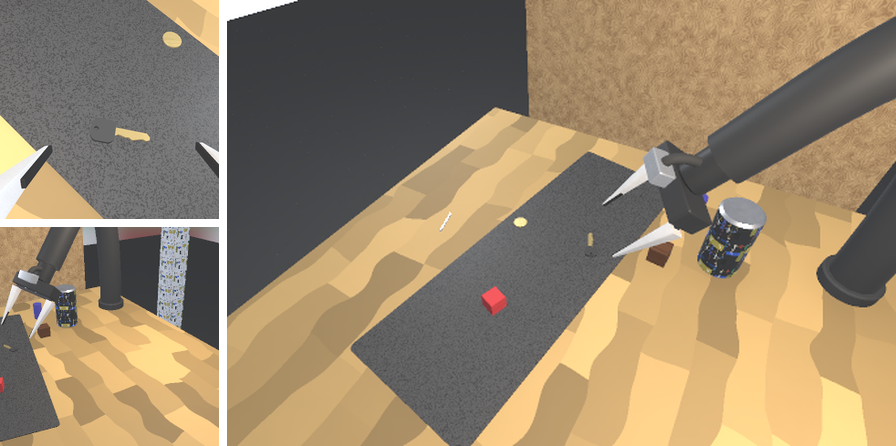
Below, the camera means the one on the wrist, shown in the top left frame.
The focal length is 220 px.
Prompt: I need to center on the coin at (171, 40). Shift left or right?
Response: Right!

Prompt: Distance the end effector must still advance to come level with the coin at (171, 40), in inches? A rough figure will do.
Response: The coin at (171, 40) is 5 inches ahead.

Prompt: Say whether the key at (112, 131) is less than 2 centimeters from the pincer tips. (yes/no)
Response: no

